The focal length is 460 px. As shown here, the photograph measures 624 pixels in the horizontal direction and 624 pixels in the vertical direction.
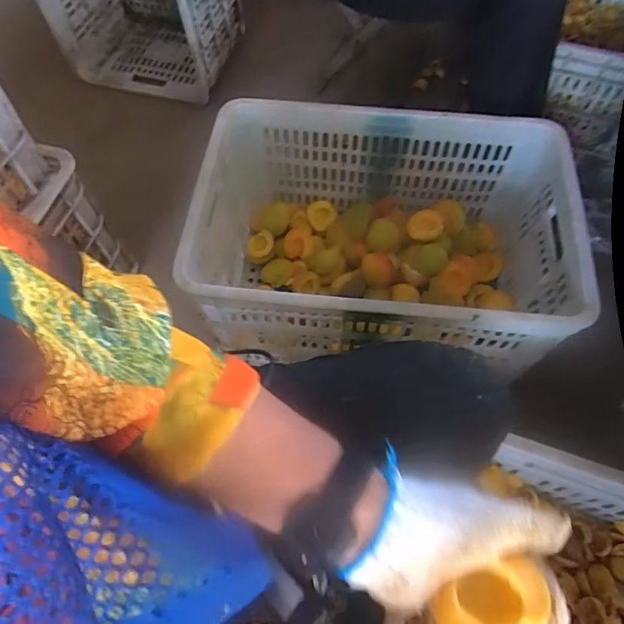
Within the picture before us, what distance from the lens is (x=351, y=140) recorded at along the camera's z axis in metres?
0.750

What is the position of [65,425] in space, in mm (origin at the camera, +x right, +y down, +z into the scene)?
(-112, 51, 208)

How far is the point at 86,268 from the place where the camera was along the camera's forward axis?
0.777 ft

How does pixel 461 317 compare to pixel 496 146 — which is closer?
pixel 461 317

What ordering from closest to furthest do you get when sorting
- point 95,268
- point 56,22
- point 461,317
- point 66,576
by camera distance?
point 66,576 → point 95,268 → point 461,317 → point 56,22

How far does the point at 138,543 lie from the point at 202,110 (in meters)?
1.117

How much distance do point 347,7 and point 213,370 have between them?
2.950 feet

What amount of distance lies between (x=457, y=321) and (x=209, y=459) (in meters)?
0.384

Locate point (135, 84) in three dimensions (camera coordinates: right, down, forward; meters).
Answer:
(-0.439, -0.566, 1.144)

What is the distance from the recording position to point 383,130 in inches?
28.49

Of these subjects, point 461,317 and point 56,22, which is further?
point 56,22

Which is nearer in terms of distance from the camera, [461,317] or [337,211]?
[461,317]

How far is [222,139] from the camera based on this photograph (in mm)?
707

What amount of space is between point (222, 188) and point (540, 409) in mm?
670

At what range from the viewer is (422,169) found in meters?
0.781

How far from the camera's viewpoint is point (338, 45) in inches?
42.08

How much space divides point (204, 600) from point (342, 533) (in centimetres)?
8.6

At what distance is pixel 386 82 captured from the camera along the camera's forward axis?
1.159m

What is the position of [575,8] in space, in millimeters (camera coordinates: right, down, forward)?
(521, -600, 909)

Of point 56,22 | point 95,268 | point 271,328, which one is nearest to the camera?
point 95,268

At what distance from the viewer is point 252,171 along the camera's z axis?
83.5 centimetres

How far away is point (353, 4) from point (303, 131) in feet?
1.185

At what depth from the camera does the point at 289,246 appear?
84.9cm
